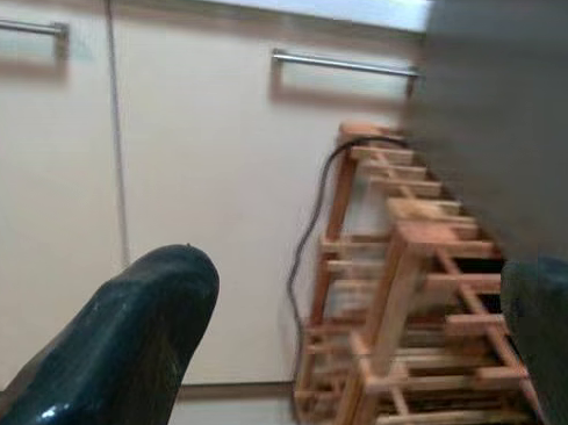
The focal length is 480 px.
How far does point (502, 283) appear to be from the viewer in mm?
102

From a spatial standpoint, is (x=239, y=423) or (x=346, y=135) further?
(x=239, y=423)

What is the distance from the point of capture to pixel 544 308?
0.083 metres

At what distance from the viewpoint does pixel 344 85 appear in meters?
0.612

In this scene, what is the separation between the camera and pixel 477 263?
16.40 inches

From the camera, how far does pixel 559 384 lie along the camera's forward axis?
0.078 metres

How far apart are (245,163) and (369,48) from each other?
22.1 centimetres

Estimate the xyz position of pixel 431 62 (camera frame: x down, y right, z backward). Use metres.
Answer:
(-0.175, 0.171, -0.542)

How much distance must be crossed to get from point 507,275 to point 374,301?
40.0cm

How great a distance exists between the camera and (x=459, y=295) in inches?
14.51

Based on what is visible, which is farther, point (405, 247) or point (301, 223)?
point (301, 223)

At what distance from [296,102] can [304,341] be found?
16.18 inches

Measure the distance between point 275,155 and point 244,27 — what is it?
168mm

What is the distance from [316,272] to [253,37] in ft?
1.197

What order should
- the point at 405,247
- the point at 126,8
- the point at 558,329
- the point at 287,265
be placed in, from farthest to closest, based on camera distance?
the point at 287,265 > the point at 126,8 > the point at 405,247 > the point at 558,329

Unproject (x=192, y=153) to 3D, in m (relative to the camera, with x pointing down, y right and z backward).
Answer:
(-0.078, -0.122, -0.642)

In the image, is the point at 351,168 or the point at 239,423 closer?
the point at 351,168

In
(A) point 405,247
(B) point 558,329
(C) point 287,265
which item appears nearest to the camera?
(B) point 558,329

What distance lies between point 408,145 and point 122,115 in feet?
1.192

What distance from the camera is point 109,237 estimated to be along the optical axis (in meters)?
0.693

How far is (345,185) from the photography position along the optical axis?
25.78 inches

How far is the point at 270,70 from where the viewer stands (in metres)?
0.596

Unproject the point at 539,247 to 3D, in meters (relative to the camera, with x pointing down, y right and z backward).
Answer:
(0.027, 0.198, -0.353)
